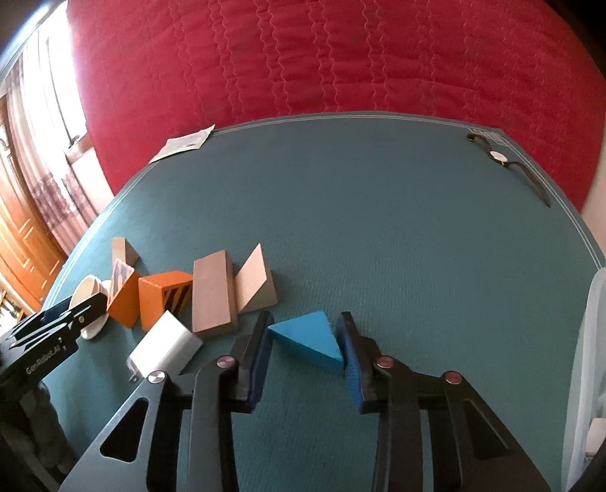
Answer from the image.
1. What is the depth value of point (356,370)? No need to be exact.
I'd estimate 8cm.
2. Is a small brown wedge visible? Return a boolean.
True
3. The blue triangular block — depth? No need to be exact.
Maybe 10cm.
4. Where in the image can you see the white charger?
(167,348)
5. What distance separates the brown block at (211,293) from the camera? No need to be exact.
Around 14cm.
